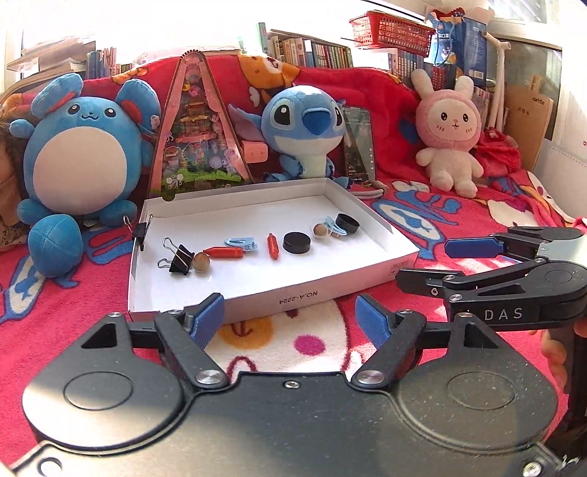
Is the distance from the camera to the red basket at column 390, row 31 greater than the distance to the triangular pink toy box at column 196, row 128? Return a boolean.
True
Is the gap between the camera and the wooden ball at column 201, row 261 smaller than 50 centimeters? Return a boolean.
True
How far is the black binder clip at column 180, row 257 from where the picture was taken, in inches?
It's roughly 11.1 inches from the lens.
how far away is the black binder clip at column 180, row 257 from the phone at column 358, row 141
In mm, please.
Best guess: 429 millimeters.
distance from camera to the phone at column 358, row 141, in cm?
54.2 centimeters or so.
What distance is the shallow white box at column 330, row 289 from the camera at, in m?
The shallow white box at column 330, row 289 sits about 0.255 meters away.
